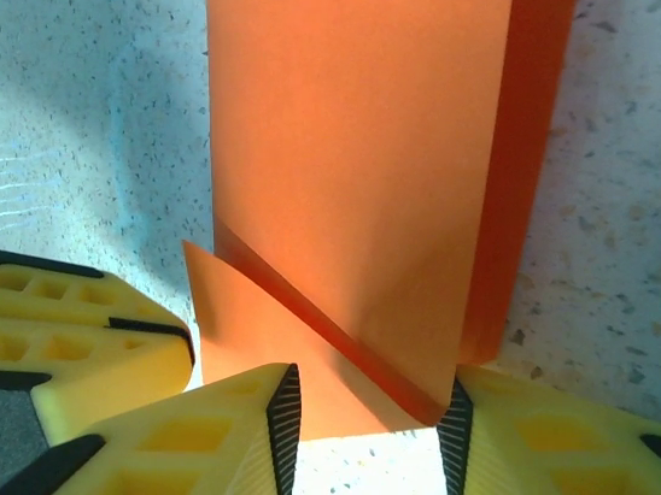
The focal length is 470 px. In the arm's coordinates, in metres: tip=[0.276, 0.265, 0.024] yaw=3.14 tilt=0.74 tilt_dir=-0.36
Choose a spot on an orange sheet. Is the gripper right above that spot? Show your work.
Orange sheet: pixel (357, 30)
Going straight down, the gripper lands at: (380, 377)
Offset right in the image: about -0.005 m
Offset up in the image: about 0.068 m
Image right, in the arm's axes = (cos(yaw), sin(yaw)) = (cos(3.14), sin(3.14)) = (-1.000, 0.002)
Image up, in the arm's axes = (-sin(yaw), cos(yaw)) = (-0.002, -1.000)
Move = offset right * image right + offset up * image up = -0.005 * (-1.000, 0.002) + 0.068 * (-0.002, -1.000) = (0.005, -0.068) m
New position = tip + move = (0.276, 0.265) + (0.005, -0.068) = (0.281, 0.197) m
Distance to move = sqrt(0.005^2 + (-0.068)^2) = 0.068 m
Lined up (within 0.02 m)? 0.068 >= 0.02, so no
